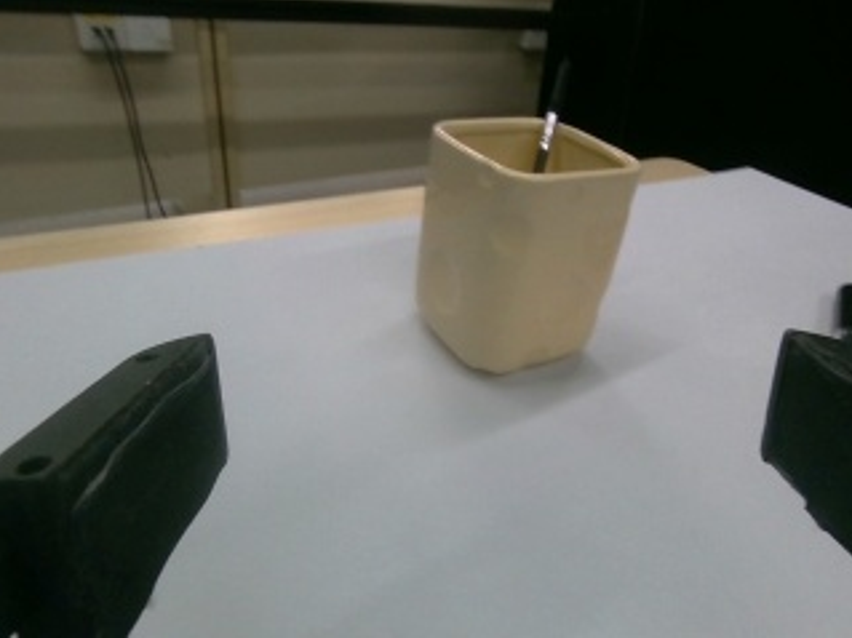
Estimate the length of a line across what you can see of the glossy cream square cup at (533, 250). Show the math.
Physical span ≈ 9.6 cm
Endpoints: (424, 223), (613, 270)
Apparent span = √((613 − 424)² + (270 − 223)²) = 195 px
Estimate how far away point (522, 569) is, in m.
0.207
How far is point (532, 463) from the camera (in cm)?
25.1
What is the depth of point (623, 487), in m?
0.244
